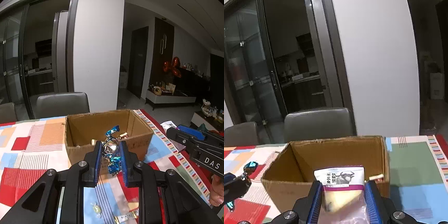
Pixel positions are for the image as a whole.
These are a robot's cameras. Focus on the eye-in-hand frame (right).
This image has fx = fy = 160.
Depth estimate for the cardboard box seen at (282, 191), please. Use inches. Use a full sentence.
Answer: Along the camera's viewing axis, the cardboard box seen at (282, 191) is 9.8in out.
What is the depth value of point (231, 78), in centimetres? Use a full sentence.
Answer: The camera sees point (231, 78) at a depth of 171.3cm.
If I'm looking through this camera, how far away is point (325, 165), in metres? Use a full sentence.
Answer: Seen from the camera, point (325, 165) lies at a depth of 0.384m.
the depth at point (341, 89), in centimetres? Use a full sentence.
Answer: Relative to the camera, point (341, 89) sits at a depth of 137.8cm.
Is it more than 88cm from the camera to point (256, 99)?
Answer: yes
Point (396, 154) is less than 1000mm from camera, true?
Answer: yes
